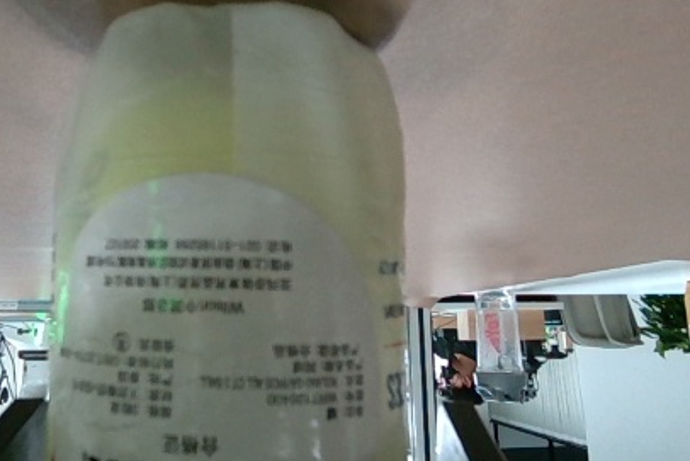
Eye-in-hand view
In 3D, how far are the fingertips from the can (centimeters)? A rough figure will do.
7 cm
